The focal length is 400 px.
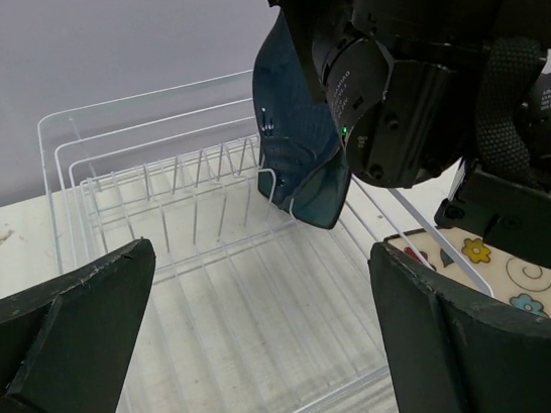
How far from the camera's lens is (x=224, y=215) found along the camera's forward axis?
506mm

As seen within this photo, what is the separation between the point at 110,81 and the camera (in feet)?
1.580

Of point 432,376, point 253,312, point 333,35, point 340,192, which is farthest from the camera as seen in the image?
point 253,312

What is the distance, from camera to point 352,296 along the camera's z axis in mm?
432

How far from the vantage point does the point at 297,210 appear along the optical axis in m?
0.437

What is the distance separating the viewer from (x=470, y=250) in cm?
46.5

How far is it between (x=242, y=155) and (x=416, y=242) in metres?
0.266

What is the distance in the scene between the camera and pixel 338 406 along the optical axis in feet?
1.171

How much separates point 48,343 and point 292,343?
0.337m

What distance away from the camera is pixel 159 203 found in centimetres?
51.4

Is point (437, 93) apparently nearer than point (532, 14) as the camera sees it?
No

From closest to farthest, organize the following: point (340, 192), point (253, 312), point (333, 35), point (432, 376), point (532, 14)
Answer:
point (432, 376) < point (532, 14) < point (333, 35) < point (340, 192) < point (253, 312)

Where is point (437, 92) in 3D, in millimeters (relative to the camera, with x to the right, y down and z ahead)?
(60, -42, 146)

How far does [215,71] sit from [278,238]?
0.244 meters

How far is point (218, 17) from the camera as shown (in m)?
0.486

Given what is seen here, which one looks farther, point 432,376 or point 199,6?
point 199,6

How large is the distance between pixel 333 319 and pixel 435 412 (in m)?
0.333

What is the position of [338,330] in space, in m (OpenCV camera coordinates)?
(0.065, 0.127, 0.406)

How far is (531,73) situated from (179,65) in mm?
452

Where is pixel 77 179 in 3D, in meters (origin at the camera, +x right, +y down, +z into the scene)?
(-0.271, -0.037, 0.536)

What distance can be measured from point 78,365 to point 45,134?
47.7 centimetres

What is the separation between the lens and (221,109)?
0.575 m

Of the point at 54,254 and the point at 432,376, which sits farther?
the point at 54,254
